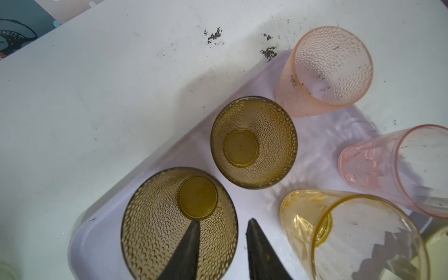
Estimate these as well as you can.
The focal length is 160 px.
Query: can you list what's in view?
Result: cups, a tray, a white surface, gripper tips
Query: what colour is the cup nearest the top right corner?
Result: pale pink
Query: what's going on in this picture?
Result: several textured cups in amber and pink tones sit on a pale tray on a white surface, with dark gripper tips at the bottom edge.
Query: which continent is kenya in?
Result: kenya is in africa.
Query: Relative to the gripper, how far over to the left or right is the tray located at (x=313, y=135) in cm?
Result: 12.3 centimeters right
